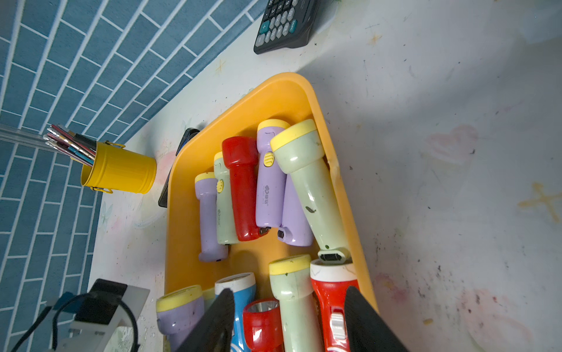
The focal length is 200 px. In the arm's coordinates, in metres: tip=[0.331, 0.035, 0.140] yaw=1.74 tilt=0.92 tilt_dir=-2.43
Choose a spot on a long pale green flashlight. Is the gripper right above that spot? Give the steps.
Long pale green flashlight: pixel (313, 188)
Spot straight below the gripper: (342, 275)
Gap right in the image ≈ -0.016 m
Gap up in the image ≈ 0.067 m
Image right, in the arm's axes = (cos(yaw), sin(yaw)) = (cos(1.74), sin(1.74)) = (-0.168, 0.986)
Image up, in the arm's axes = (-sin(yaw), cos(yaw)) = (-0.986, -0.168)
Move = gap right × image right + gap up × image up = -0.016 × (-0.168, 0.986) + 0.067 × (-0.986, -0.168) = (-0.063, -0.027) m
Goal = tip + move = (0.331, 0.035) + (-0.063, -0.027) = (0.268, 0.008) m
Length of the move = √((-0.063)² + (-0.027)²) = 0.069 m
Lined up (within 0.02 m)? 0.069 ≥ 0.02, so no
